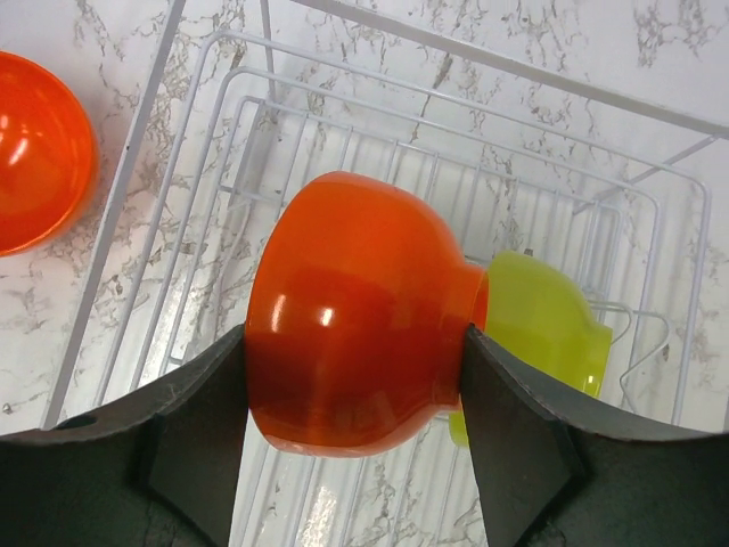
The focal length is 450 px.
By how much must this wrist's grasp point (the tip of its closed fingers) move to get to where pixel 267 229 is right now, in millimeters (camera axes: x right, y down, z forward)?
(-63, -51, 155)

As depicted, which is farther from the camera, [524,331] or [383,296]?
[524,331]

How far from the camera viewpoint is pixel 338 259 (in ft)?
0.42

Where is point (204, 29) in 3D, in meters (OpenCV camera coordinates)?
(-0.111, -0.172, 0.309)

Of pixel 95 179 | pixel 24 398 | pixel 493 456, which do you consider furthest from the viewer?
pixel 24 398

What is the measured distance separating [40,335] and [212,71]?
208 mm

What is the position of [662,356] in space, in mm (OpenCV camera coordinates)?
(226, 62, 332)

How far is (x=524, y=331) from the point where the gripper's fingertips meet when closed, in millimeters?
93

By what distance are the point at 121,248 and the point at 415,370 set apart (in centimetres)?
24.0

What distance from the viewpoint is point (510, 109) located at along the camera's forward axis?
1.091ft

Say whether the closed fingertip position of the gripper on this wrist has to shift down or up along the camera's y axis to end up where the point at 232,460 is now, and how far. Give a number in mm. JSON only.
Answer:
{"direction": "down", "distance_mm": 29}

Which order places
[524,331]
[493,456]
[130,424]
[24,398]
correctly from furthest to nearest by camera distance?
[24,398] → [524,331] → [493,456] → [130,424]

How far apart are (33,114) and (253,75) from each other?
13.5 centimetres

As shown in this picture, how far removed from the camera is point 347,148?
315 millimetres

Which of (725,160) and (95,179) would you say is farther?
(725,160)

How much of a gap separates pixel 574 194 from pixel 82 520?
350 millimetres

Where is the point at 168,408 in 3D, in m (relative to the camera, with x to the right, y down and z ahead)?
(-0.036, 0.025, 0.082)

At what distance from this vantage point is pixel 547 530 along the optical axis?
0.251ft

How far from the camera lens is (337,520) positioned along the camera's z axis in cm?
29.4

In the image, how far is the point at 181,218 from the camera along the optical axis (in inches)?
11.70

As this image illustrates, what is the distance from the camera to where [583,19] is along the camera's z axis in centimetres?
34.6

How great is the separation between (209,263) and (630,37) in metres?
0.37

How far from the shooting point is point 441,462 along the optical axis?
305mm

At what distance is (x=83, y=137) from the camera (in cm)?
24.6

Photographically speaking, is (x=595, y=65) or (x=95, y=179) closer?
(x=95, y=179)

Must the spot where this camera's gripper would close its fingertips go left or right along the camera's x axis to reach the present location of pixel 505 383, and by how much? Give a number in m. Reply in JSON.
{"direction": "right", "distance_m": 0.033}
